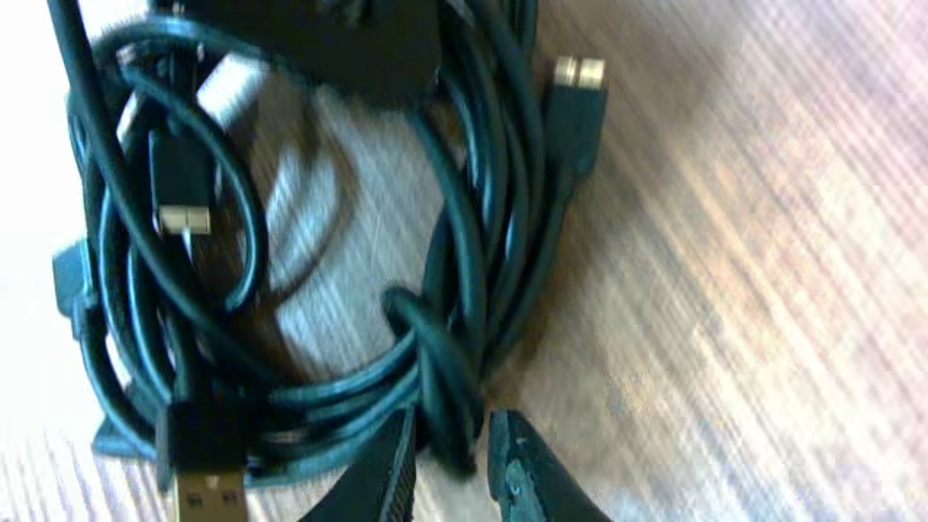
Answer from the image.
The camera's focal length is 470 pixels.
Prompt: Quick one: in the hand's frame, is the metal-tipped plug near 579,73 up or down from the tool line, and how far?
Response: You'd move 65 millimetres up.

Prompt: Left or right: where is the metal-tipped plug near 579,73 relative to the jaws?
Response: Right, that's it.

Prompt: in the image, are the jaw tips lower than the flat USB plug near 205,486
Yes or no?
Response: No.

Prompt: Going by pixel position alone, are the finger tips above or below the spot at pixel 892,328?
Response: The finger tips appear below the spot at pixel 892,328 in the picture.

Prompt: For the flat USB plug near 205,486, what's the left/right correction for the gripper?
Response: Estimate: 57 millimetres left.

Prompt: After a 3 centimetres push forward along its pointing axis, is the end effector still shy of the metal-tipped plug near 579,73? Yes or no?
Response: Yes.

